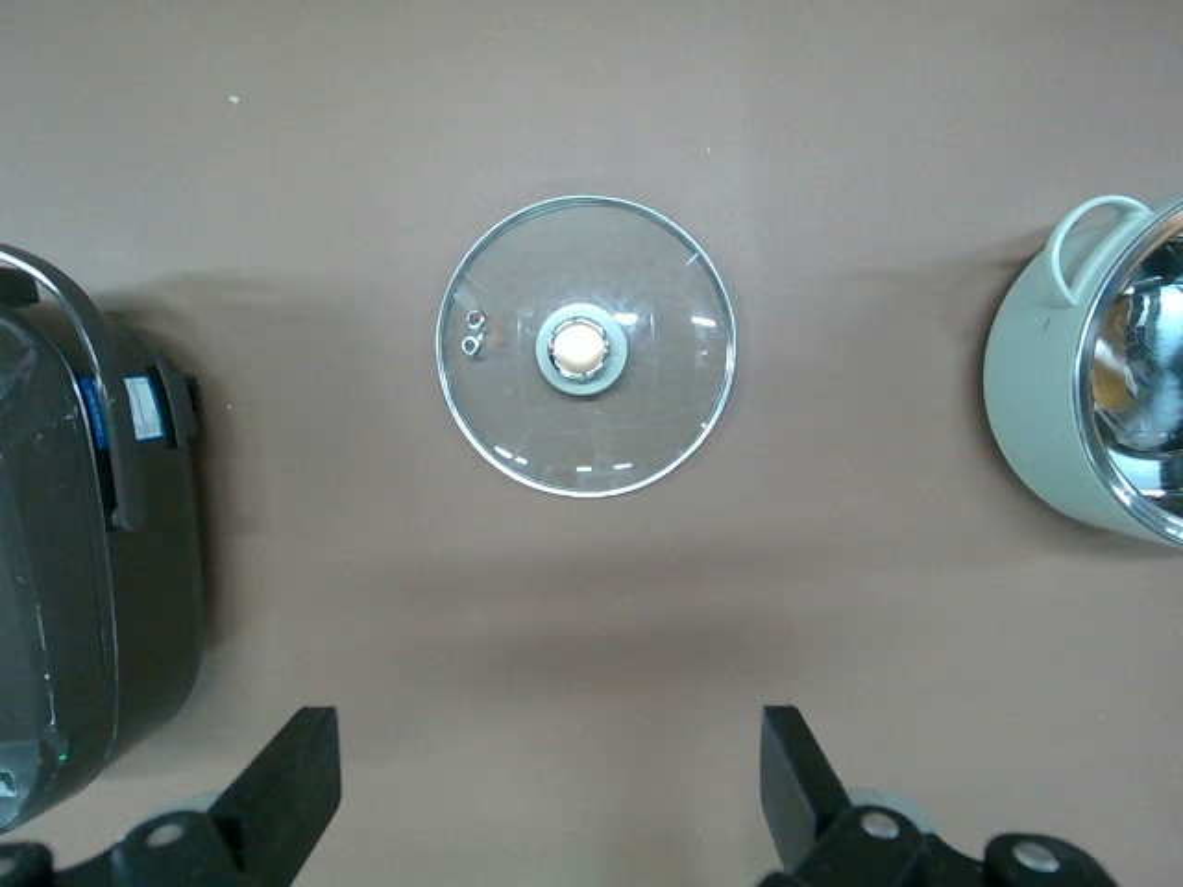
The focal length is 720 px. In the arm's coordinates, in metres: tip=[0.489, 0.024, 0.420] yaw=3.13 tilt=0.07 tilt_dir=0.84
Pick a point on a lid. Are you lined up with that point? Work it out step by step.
Lid: pixel (585, 337)
Where the gripper would land: (608, 455)
Gap right in the image: about -0.014 m
Gap up in the image: about 0.095 m
Image right, in the arm's axes = (cos(yaw), sin(yaw)) = (cos(3.13), sin(3.13)) = (-1.000, 0.012)
Image up, in the arm's axes = (-sin(yaw), cos(yaw)) = (-0.012, -1.000)
Move = gap right * image right + gap up * image up = -0.014 * (-1.000, 0.012) + 0.095 * (-0.012, -1.000) = (0.013, -0.095) m
Goal = tip + move = (0.489, 0.024) + (0.013, -0.095) = (0.502, -0.071) m
Distance to move = sqrt(0.013^2 + (-0.095)^2) = 0.096 m
Lined up (within 0.02 m)? 0.096 >= 0.02, so no
